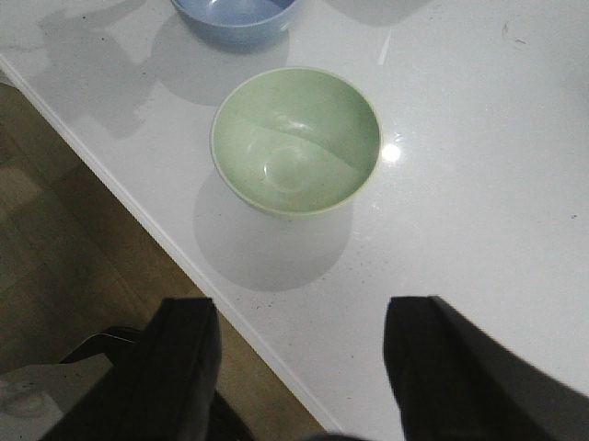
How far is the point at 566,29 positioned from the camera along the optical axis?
18.87 inches

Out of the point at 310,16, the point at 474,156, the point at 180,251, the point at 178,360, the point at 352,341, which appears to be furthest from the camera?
the point at 310,16

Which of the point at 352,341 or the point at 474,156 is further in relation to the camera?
the point at 474,156

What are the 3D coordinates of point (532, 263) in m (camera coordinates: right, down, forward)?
(0.199, 0.044, 0.377)

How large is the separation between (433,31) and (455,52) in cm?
3.4

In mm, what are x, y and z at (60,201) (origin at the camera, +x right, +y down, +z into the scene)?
(-590, -21, 1165)

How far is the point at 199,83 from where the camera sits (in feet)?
1.448

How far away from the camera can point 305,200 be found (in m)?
0.378

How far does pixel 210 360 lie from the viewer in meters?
0.101

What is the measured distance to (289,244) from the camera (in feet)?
1.239

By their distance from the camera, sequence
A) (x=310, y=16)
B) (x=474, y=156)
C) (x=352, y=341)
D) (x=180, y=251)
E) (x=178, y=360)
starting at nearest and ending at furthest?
(x=178, y=360)
(x=352, y=341)
(x=180, y=251)
(x=474, y=156)
(x=310, y=16)

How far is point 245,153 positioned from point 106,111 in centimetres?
15.0

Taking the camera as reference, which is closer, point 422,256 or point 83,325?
point 422,256

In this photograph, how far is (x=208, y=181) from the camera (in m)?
0.399

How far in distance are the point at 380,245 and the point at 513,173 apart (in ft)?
0.471

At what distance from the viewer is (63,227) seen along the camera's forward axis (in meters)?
1.139

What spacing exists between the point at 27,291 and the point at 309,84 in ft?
3.251

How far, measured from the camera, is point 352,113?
37.0cm

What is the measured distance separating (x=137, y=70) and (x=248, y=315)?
0.866ft

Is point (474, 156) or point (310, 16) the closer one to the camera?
point (474, 156)

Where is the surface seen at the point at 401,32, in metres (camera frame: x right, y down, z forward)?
(0.114, -0.184, 0.472)

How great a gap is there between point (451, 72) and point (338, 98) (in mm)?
151

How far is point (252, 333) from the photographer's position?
0.351 metres
